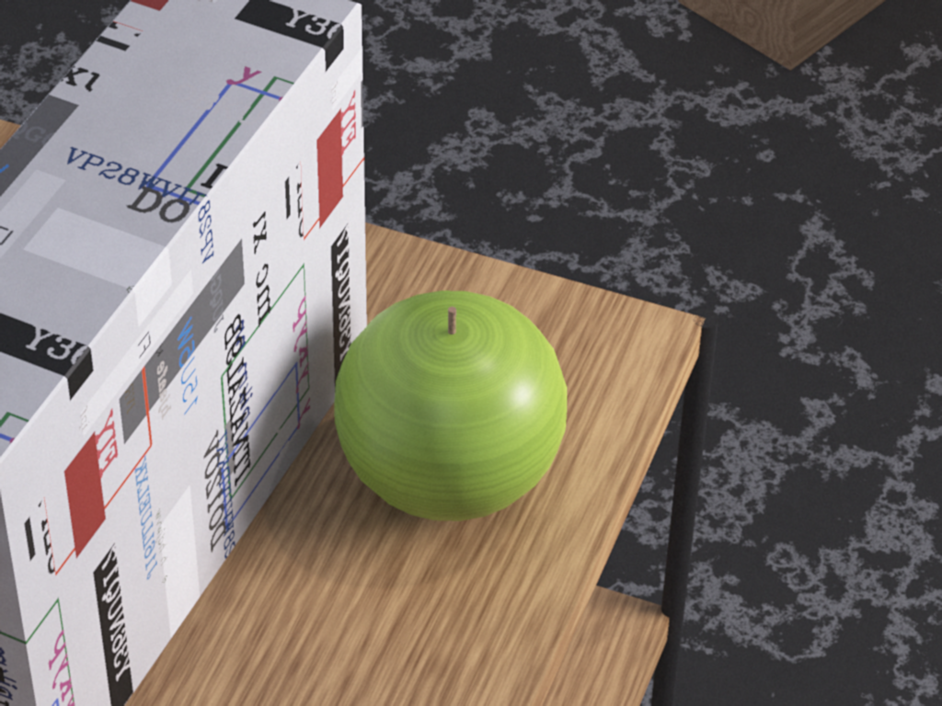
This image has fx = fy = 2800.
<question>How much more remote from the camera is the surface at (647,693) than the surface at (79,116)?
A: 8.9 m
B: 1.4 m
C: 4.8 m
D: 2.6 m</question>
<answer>B</answer>
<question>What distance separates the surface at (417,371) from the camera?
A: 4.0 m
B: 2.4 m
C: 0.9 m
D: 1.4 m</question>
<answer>C</answer>
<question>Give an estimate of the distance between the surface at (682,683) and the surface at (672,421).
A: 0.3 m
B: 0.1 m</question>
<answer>A</answer>
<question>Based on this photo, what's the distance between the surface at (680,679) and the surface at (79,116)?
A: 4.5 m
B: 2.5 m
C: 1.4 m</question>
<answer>C</answer>
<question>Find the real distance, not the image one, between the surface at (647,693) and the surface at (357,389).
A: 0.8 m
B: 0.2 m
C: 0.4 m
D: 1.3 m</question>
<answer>D</answer>
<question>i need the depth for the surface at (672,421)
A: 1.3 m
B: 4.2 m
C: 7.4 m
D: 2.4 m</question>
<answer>D</answer>
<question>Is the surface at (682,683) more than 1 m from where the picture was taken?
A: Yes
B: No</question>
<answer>A</answer>
